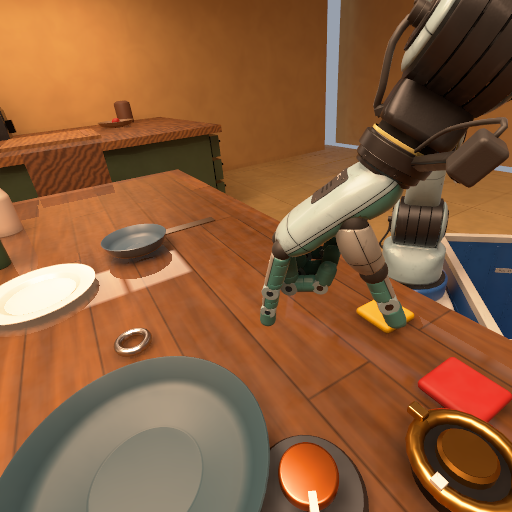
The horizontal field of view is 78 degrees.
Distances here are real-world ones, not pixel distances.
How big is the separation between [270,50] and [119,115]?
99.40 inches

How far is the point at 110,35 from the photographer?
3700 millimetres

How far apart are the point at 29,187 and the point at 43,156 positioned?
0.53 metres

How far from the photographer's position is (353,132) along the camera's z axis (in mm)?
5998

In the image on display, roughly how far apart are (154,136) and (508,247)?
2399 mm

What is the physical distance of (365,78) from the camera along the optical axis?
17.785ft

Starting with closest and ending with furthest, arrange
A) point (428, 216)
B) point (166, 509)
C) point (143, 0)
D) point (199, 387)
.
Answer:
point (166, 509) < point (199, 387) < point (428, 216) < point (143, 0)

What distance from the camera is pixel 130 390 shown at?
489 millimetres

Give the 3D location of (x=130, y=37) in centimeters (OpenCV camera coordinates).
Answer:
(-150.8, -262.6, 380.4)

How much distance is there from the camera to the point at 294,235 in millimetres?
289

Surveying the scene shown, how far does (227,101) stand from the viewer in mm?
4684

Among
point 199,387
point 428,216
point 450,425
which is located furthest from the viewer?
point 428,216

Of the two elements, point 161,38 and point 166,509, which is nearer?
point 166,509

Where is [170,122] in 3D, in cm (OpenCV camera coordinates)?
(-91.0, -142.1, 336.9)

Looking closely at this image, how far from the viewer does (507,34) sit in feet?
0.62

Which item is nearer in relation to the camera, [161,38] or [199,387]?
[199,387]

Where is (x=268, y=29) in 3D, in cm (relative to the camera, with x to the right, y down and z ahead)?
(18.2, -328.9, 459.5)

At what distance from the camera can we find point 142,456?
0.42 metres

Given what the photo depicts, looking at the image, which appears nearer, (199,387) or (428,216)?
(199,387)

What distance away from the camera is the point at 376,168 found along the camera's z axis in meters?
0.26

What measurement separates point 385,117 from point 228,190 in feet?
13.14

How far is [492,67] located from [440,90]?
32 mm

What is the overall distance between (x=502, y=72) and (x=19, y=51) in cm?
462.1
